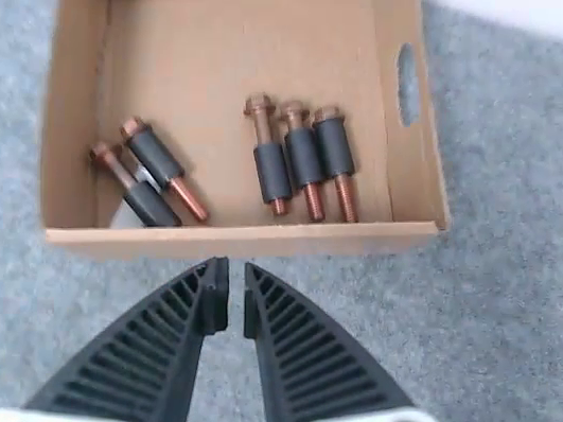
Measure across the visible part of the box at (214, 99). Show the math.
Physical size ≈ 19.8 cm
Edges: (47, 99), (429, 99)
Size in pixels = 429 - 47 = 382 px
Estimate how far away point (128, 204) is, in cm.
28.3
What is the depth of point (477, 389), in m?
0.27
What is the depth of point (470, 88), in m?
0.32
